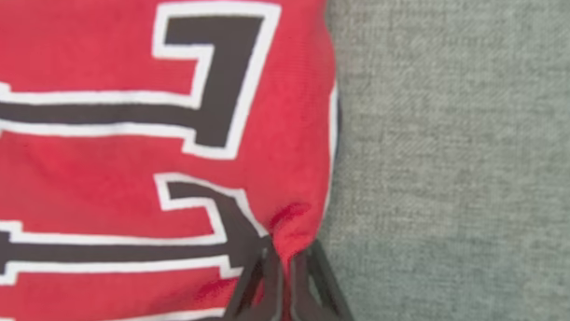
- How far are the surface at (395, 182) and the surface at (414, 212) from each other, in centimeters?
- 0.7 centimeters
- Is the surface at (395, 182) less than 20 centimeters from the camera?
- Yep
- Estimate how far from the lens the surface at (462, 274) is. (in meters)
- 0.095 meters
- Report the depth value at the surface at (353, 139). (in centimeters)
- 10.1 centimeters
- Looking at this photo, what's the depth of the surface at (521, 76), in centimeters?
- 9.7 centimeters
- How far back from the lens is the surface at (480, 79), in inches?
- 3.9 inches
